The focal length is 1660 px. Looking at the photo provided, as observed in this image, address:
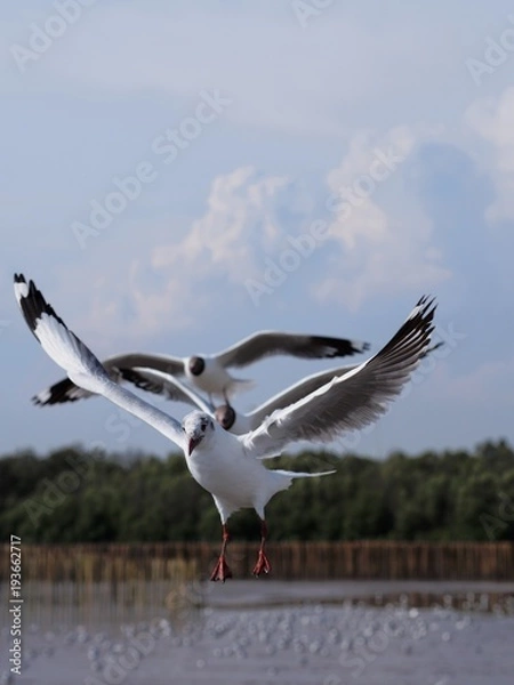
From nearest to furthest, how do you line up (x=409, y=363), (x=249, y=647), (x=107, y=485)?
1. (x=409, y=363)
2. (x=249, y=647)
3. (x=107, y=485)

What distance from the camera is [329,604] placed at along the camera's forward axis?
1357 inches

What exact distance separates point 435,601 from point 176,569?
18.1 feet

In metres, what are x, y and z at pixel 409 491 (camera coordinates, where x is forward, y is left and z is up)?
(42.88, -3.95, -3.86)

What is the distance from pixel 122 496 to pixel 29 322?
116 ft

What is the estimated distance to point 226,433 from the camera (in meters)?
7.47

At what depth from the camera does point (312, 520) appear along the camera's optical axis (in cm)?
4244

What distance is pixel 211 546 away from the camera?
38938 mm

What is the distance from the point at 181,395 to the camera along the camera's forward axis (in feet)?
40.2

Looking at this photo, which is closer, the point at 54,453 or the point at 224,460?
the point at 224,460

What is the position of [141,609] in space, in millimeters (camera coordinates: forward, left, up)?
(34375, 2408, -5539)

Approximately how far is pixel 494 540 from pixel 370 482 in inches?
151

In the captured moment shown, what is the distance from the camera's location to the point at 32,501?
150 feet

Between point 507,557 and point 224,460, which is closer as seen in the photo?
point 224,460

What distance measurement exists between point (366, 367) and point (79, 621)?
26305 millimetres

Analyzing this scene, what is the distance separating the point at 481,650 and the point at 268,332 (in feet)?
42.8

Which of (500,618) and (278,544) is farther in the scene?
(278,544)

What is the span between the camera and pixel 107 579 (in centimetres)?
3581

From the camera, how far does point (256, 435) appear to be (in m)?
7.49

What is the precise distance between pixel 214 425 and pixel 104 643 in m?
20.7

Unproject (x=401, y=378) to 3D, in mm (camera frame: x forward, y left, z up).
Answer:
(7223, -631, -157)

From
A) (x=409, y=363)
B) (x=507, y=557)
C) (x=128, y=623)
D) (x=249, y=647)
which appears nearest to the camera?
(x=409, y=363)

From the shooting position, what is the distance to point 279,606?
35031 millimetres
